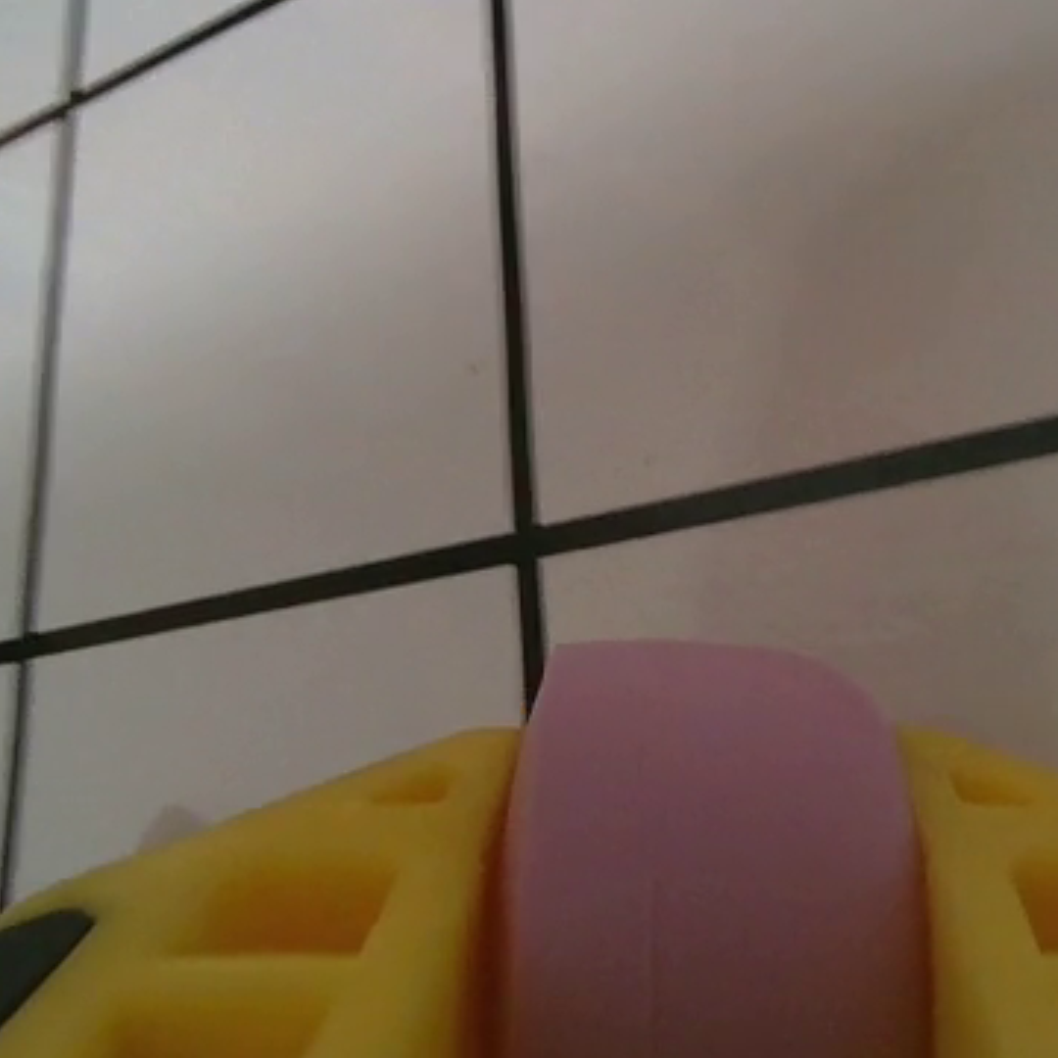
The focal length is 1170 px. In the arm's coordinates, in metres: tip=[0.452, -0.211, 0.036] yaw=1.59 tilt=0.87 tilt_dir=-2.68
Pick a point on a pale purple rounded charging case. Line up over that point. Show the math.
Pale purple rounded charging case: pixel (692, 836)
Going straight down, the gripper lands at: (696, 791)
Offset right in the image ≈ 0.010 m
Offset up in the image ≈ -0.001 m
Image right, in the arm's axes = (cos(yaw), sin(yaw)) = (cos(1.59), sin(1.59)) = (-0.019, 1.000)
Image up, in the arm's axes = (-sin(yaw), cos(yaw)) = (-1.000, -0.019)
Move = offset right × image right + offset up × image up = 0.010 × (-0.019, 1.000) + (-0.001) × (-1.000, -0.019) = (0.001, 0.010) m
New position = tip + move = (0.452, -0.211) + (0.001, 0.010) = (0.453, -0.201) m
Length of the move = √(0.001² + 0.010²) = 0.010 m
Lined up before the move (within 0.02 m)? 0.010 < 0.02, so yes
